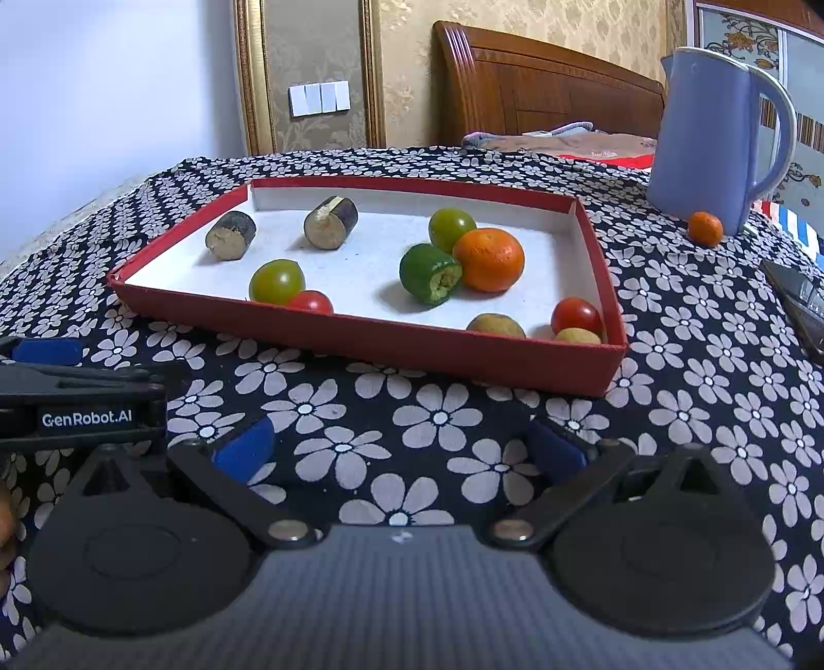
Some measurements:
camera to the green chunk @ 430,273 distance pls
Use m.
Estimated at 0.211 m.
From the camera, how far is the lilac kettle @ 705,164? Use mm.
Estimated at 326 mm.
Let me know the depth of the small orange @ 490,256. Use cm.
21.9 cm from the camera.
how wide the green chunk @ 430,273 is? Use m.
Best guess: 0.035 m.
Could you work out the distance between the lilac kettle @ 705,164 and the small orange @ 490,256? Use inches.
I'd say 14.6 in.
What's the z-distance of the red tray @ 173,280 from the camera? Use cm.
27.3 cm.
